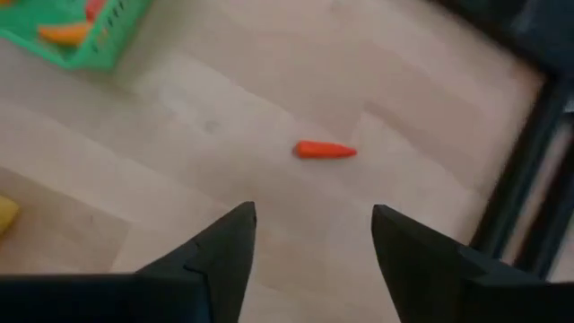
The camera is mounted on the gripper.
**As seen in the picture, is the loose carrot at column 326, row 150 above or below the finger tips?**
The loose carrot at column 326, row 150 appears above the finger tips in the picture.

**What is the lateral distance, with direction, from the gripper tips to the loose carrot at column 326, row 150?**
About 22 mm right, I think.

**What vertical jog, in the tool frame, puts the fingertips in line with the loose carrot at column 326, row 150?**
You'd move 21 mm down.

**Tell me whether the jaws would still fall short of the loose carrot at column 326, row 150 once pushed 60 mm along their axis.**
Yep

